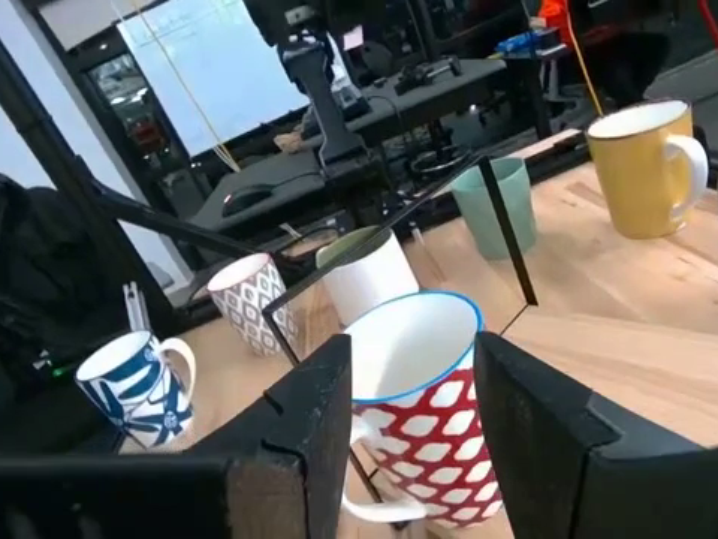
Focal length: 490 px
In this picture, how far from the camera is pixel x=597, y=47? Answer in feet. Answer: 7.8 feet.
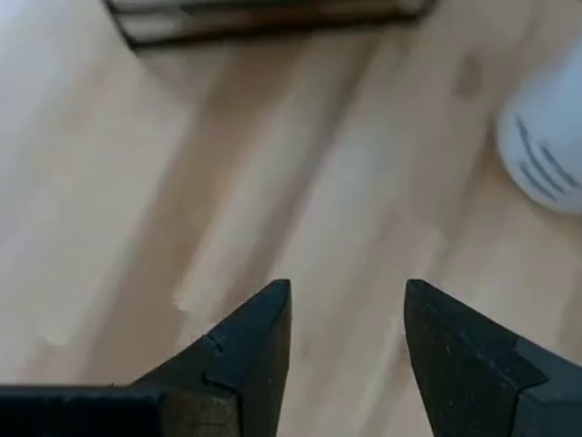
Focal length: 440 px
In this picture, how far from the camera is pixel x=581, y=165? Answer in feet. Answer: 0.7 feet.
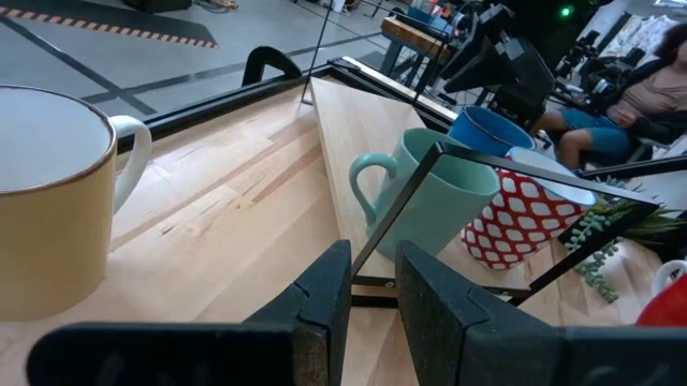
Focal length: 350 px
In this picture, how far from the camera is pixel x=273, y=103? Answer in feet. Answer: 1.8 feet.
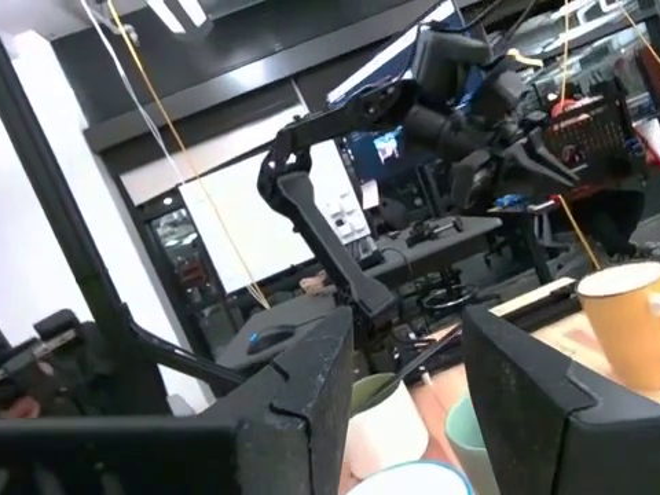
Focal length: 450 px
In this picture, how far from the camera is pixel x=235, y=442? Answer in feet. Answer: 0.1 feet.
